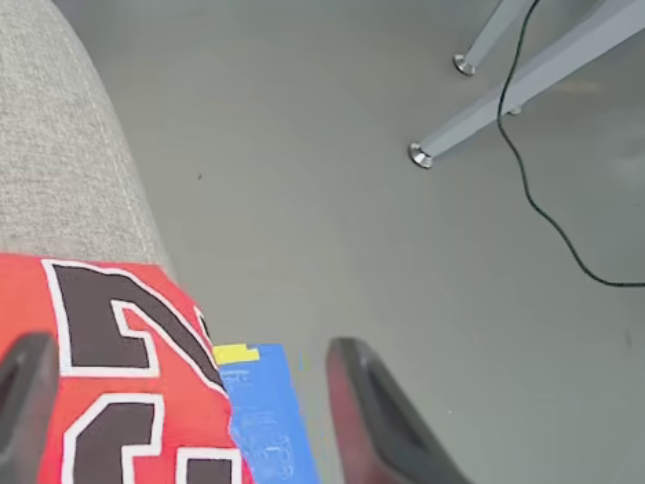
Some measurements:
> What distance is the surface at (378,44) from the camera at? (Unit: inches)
45.6
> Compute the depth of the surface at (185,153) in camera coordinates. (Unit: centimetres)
87.2
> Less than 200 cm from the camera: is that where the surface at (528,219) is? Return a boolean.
true
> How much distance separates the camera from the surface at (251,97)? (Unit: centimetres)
97.1
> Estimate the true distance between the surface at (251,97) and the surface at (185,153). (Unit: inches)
6.0
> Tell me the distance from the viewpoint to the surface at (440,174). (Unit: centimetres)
111.7
